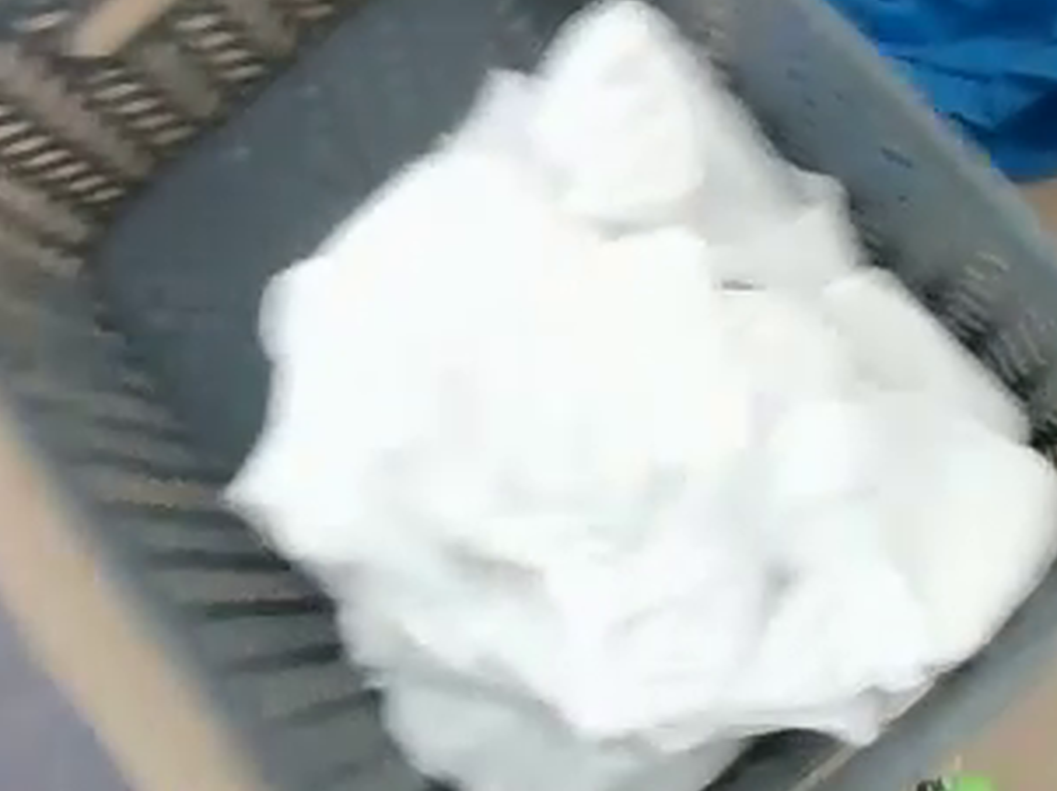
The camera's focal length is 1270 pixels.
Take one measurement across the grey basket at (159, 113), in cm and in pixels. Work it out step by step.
Actual span ≈ 21.7 cm
Opposite edges: (158, 636), (860, 41)
Span in pixels = √((860 − 158)² + (636 − 41)²) = 920 px
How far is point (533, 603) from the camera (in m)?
0.295
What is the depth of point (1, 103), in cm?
33.8
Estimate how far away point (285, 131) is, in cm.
42.1
